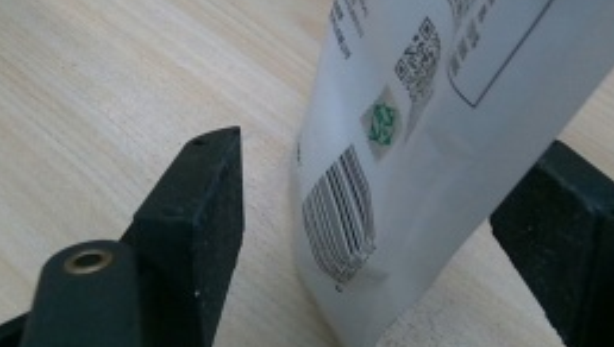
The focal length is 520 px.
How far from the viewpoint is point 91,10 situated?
192 millimetres

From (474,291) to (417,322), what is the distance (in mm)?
22

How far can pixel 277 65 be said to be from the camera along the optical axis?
7.57 inches

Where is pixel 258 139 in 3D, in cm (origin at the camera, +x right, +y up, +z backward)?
(-1.6, 1.2, -17.2)

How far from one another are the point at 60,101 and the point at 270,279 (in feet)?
0.295

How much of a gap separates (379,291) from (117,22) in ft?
0.469

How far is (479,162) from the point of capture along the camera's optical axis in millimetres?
70

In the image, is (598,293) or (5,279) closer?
(598,293)

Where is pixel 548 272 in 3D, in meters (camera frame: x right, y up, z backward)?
(0.039, -0.016, -0.083)

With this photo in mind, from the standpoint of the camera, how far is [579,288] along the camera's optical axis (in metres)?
0.075

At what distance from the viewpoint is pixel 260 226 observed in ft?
0.509

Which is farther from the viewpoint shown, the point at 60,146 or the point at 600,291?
the point at 60,146

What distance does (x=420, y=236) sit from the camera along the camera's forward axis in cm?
9.2

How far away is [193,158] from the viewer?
89mm

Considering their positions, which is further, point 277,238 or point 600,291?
point 277,238

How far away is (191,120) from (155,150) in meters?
0.016

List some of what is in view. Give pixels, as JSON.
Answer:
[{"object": "pouch", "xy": [465, 27]}]

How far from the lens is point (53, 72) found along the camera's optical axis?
0.571 feet
